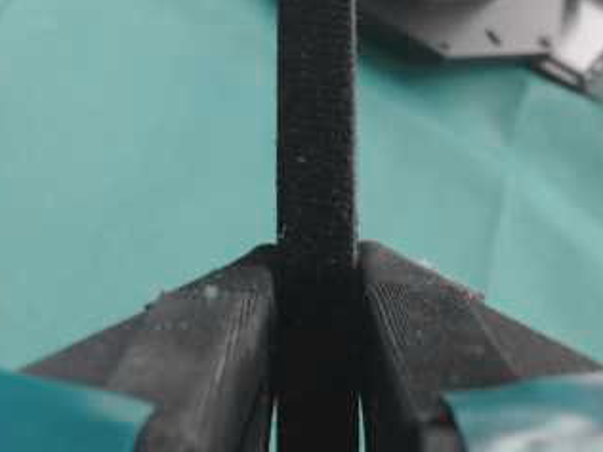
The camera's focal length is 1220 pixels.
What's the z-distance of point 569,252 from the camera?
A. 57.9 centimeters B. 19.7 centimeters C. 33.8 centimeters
A
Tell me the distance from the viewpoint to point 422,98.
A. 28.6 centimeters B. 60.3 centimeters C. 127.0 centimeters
B
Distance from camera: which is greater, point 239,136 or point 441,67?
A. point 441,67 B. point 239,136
A
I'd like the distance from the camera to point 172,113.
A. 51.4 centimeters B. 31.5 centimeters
A
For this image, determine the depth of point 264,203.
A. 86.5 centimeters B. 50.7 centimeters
B
